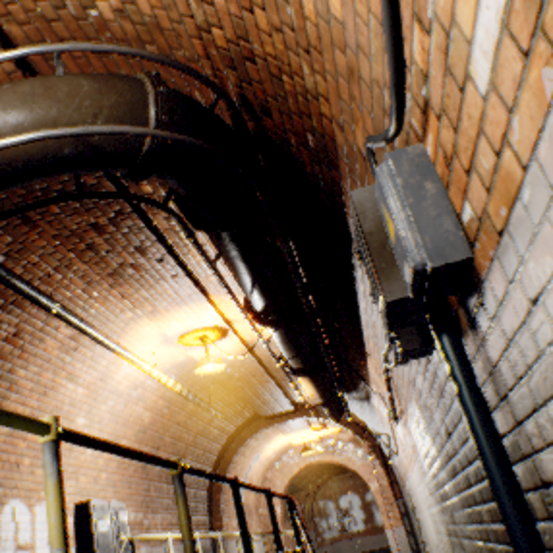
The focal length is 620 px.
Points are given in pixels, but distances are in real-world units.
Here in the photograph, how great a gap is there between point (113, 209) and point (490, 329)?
13.6 feet

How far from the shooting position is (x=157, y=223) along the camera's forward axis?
19.7 ft

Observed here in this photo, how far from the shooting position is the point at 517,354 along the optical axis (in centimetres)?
172

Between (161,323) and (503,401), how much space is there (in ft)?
21.2

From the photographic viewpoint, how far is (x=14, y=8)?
347 cm

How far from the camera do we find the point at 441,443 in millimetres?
4018

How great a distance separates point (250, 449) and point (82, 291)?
37.6 feet

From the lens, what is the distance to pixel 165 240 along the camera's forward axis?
6.37 m

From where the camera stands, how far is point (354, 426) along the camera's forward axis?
15085mm

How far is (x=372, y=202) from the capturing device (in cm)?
234

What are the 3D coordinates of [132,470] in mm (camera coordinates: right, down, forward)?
(-2456, 3281, 10293)

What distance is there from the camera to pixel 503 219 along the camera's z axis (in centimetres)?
147

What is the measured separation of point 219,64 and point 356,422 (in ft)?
40.5

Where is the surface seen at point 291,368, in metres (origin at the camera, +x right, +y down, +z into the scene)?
(0.15, 1.10, 7.38)

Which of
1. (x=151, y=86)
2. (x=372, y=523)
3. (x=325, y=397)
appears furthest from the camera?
(x=372, y=523)

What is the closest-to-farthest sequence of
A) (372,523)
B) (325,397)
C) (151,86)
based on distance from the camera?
(151,86) < (325,397) < (372,523)

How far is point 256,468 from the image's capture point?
18912 millimetres

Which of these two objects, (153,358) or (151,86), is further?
(153,358)

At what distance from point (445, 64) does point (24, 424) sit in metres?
1.46

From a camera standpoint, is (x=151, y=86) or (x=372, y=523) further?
(x=372, y=523)

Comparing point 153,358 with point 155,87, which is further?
point 153,358

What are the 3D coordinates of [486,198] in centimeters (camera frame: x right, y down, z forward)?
(50, -19, 154)

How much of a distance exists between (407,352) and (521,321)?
121 centimetres
